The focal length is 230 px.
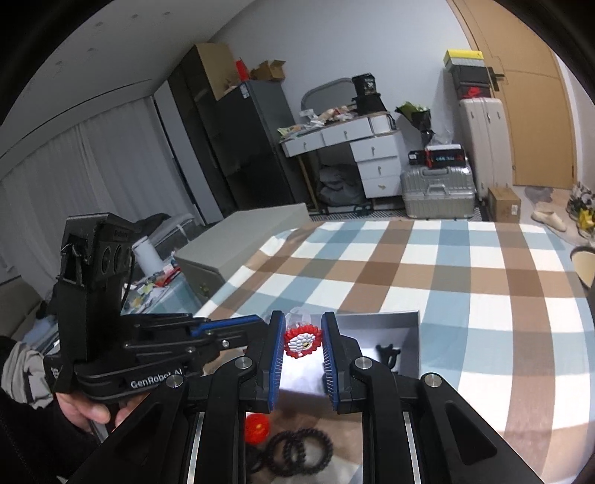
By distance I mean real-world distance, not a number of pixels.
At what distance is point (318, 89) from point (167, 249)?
6.215 feet

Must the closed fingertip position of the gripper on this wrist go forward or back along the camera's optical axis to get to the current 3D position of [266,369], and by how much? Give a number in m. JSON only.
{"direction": "back", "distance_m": 0.053}

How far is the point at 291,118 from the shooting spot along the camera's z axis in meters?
2.027

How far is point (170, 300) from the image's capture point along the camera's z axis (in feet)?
2.705

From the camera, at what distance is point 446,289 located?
28.6 centimetres

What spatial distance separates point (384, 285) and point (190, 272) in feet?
2.021

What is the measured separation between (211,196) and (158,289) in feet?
7.397

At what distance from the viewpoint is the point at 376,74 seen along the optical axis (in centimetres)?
140.3

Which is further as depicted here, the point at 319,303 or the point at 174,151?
the point at 174,151

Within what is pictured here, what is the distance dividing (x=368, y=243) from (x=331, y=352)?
1.337 feet

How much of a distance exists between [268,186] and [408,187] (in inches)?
54.05

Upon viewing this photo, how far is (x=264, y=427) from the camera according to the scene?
19.7cm

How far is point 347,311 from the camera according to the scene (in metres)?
0.328

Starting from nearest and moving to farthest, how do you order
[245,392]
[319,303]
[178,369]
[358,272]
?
[245,392]
[178,369]
[319,303]
[358,272]

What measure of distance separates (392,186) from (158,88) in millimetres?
3356

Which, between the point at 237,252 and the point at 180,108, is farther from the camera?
the point at 180,108

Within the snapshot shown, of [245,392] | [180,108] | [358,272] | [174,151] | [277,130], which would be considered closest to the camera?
[245,392]

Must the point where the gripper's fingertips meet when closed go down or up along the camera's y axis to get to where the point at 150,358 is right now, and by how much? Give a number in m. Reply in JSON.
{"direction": "down", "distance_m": 0.023}

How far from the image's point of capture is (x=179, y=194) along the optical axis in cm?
302.0

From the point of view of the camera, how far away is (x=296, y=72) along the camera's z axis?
5.597 feet

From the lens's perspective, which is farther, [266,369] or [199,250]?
[199,250]

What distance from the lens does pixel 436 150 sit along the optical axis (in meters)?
1.051

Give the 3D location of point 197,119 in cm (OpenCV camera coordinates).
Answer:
(-127.2, -165.7, 214.3)

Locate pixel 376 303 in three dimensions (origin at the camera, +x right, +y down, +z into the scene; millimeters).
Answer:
(106, 65, 320)

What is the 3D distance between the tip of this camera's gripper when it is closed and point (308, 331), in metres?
0.011

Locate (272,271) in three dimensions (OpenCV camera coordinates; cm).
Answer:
(-7.0, 2.9, 50.5)

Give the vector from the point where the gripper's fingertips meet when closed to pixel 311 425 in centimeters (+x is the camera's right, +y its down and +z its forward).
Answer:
(0.7, 13.8, 6.4)
